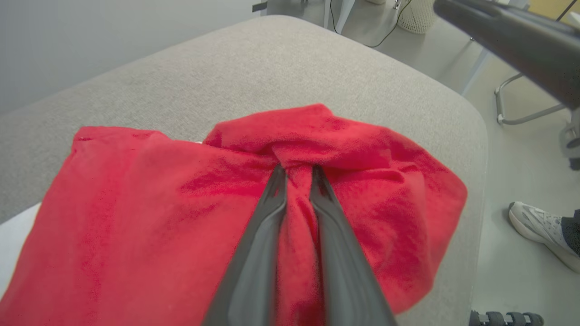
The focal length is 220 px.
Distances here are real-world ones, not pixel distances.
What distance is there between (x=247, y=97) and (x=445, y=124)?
305mm

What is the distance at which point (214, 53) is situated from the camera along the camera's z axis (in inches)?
13.83

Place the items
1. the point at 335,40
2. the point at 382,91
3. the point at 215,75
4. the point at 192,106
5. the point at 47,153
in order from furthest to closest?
the point at 335,40
the point at 382,91
the point at 215,75
the point at 192,106
the point at 47,153

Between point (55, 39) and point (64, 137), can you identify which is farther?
point (55, 39)

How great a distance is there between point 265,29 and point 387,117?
306mm

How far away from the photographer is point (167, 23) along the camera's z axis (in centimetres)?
49.0

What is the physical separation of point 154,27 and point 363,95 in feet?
1.543

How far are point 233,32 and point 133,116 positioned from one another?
10.75 inches

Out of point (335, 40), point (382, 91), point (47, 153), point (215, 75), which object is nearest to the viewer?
point (47, 153)

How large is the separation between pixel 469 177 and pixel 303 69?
0.285 metres

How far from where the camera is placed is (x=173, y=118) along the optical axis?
0.238m

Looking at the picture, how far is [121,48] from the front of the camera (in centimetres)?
44.7

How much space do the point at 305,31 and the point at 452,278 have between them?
0.492 metres

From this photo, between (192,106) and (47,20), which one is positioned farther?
(47,20)

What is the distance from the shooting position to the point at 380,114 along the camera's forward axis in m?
0.325

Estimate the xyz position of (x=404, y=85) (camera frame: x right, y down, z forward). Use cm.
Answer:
(21.1, -13.0, 40.0)

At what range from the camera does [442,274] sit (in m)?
0.198

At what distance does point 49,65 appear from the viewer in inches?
14.62

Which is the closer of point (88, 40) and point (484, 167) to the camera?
point (484, 167)

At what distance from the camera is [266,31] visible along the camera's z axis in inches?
17.35

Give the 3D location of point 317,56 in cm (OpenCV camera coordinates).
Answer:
(5.3, -18.6, 40.9)

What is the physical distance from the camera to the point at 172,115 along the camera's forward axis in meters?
0.240

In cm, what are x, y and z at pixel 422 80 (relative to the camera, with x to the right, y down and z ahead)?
(25.7, -14.5, 41.9)
